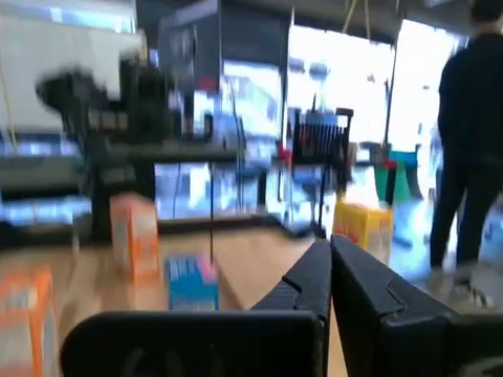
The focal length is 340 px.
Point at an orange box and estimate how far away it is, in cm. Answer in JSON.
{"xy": [131, 208], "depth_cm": 50.8}
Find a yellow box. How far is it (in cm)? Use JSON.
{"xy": [362, 220], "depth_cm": 41.6}
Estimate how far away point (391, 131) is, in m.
4.360
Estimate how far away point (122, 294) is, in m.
0.499
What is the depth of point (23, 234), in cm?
62.9
